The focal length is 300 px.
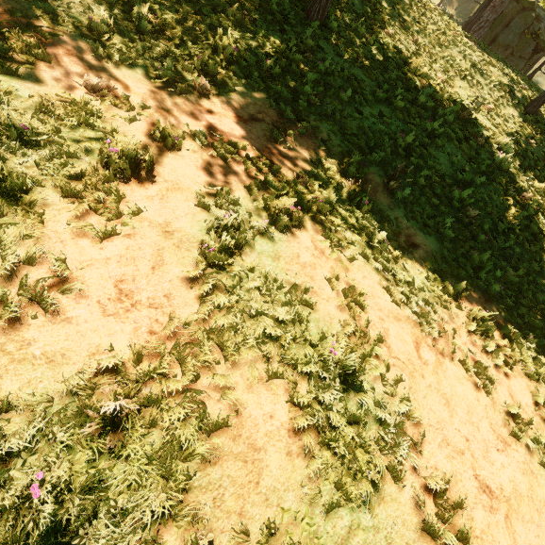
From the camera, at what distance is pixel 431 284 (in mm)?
6439

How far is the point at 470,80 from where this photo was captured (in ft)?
42.3

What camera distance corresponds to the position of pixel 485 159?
10.3 meters

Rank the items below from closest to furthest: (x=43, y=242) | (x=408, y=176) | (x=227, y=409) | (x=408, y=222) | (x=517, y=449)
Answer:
(x=227, y=409) → (x=43, y=242) → (x=517, y=449) → (x=408, y=222) → (x=408, y=176)

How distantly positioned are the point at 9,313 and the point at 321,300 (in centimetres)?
368

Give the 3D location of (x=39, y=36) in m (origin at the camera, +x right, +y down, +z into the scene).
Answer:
(-4.08, -4.14, 5.42)

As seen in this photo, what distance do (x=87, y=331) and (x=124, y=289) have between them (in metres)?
0.58

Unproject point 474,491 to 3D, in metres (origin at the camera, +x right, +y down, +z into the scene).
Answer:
(2.77, 3.00, 4.05)

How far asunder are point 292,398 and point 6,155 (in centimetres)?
464

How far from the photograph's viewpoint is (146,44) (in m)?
6.59

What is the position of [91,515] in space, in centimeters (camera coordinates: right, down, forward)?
(-140, 189, 239)

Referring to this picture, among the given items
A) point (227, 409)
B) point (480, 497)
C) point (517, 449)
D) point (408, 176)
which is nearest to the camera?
point (227, 409)

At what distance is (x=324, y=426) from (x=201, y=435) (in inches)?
54.8

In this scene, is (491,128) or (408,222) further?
(491,128)

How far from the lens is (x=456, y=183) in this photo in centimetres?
949

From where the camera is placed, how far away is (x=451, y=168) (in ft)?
31.4

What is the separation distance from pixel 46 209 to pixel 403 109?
10.0 metres

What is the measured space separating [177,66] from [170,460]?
299 inches

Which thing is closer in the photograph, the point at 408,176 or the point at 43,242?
the point at 43,242

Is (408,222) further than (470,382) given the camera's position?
Yes

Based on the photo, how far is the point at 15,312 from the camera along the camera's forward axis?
298 centimetres

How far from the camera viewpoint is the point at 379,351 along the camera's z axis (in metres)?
4.50

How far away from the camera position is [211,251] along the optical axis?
408 centimetres
